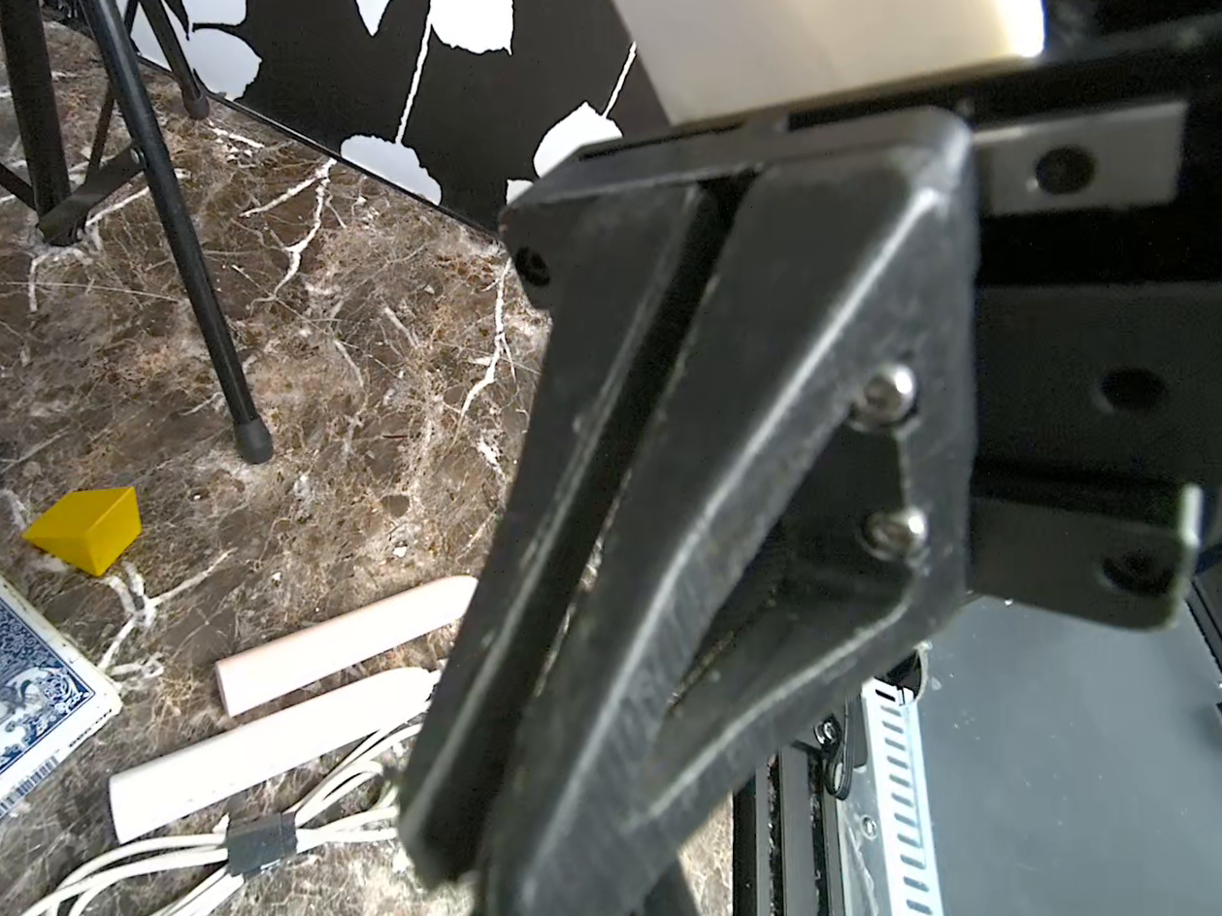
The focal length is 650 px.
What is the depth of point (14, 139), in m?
0.459
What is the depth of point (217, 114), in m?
0.556
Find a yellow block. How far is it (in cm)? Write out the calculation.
Location: (83, 529)
Opposite edges: (59, 558), (122, 488)
Span in pixels = sqrt((122 - 59)**2 + (558 - 488)**2) = 94 px
True span ~ 4.4 cm
Depth = focal length * true span / span in pixels = 650 * 4.4 / 94 = 30.4 cm
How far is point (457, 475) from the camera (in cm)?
43.9
